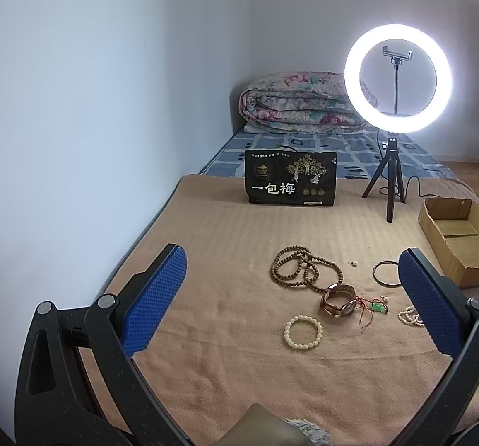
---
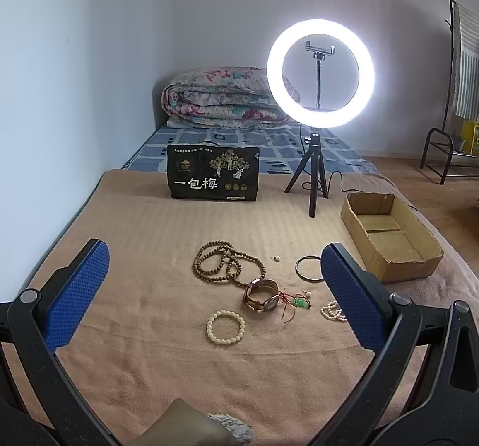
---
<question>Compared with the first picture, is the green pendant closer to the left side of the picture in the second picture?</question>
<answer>yes</answer>
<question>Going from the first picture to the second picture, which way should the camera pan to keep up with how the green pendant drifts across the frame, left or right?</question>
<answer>left</answer>
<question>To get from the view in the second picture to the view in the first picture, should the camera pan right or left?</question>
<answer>left</answer>
